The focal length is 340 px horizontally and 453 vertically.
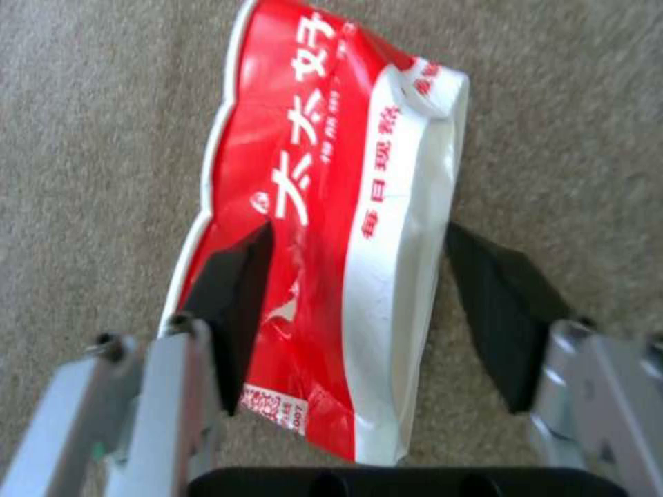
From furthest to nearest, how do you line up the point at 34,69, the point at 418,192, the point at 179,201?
the point at 34,69 > the point at 179,201 > the point at 418,192

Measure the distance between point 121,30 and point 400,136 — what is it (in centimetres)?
21.9

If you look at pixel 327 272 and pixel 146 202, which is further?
pixel 146 202

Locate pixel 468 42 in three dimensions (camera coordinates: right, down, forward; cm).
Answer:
(6.1, -6.9, 14.9)

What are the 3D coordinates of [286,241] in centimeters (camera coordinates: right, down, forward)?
(-1.7, -0.2, 12.5)

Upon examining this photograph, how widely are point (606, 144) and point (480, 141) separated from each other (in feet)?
0.15

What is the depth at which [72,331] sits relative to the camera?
0.678ft

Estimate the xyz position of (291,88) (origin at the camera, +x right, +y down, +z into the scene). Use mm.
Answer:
(-15, -45, 125)

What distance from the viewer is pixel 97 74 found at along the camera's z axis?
226mm

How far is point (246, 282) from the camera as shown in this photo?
0.09m

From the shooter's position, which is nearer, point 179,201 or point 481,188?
point 481,188

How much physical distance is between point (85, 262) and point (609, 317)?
0.893ft

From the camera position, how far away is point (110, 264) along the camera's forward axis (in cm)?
20.3

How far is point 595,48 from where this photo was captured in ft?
0.44

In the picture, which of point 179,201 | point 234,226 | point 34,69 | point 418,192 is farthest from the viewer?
point 34,69

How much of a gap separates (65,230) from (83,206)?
0.02 m

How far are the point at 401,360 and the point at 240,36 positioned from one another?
114 mm

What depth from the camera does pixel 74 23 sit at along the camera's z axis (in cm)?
23.9

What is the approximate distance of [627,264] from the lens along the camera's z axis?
0.12 metres

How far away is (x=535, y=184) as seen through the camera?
135mm

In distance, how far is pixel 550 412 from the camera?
0.07 meters

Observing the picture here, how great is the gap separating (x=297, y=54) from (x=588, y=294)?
0.421 feet

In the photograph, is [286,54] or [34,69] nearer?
[286,54]
